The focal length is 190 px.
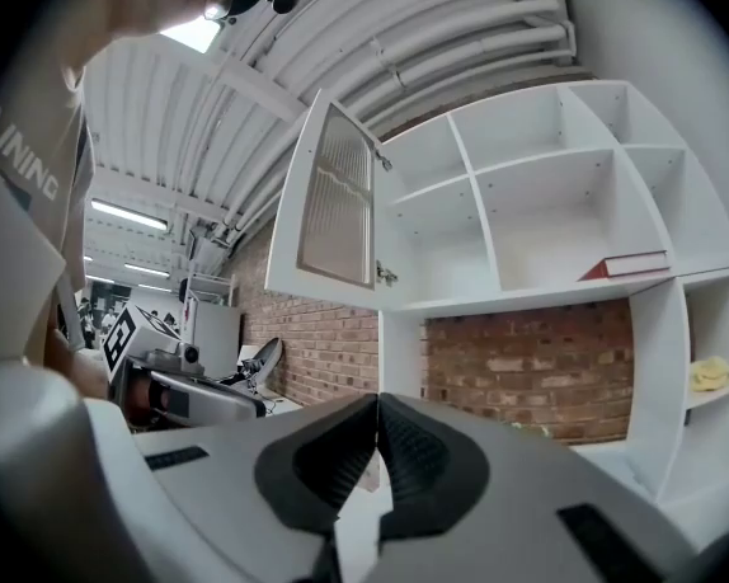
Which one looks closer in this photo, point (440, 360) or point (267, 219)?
point (440, 360)

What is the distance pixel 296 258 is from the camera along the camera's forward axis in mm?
326

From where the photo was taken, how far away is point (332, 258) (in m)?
0.388

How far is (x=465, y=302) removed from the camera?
36.7 centimetres

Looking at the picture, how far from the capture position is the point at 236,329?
1.938 m

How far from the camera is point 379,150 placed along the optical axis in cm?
61.8

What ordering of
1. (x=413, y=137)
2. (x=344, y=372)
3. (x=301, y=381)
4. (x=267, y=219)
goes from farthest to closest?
1. (x=267, y=219)
2. (x=301, y=381)
3. (x=344, y=372)
4. (x=413, y=137)

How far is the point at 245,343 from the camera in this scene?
1.917 metres

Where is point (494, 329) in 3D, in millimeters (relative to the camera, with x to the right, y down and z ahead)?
(439, 126, 559)

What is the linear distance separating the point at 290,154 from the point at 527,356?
6.502 ft

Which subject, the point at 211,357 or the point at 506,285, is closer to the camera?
the point at 506,285

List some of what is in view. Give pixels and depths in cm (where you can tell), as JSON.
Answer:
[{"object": "red book", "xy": [626, 268]}, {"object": "cabinet door", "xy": [337, 198], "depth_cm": 42.4}]

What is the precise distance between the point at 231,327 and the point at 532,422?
2.511 metres

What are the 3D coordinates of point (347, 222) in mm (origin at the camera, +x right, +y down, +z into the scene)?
(-41, -161, 438)

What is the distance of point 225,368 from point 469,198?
2422mm

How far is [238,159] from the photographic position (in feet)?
5.289

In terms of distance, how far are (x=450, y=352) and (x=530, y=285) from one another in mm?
357

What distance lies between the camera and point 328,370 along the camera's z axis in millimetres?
1028
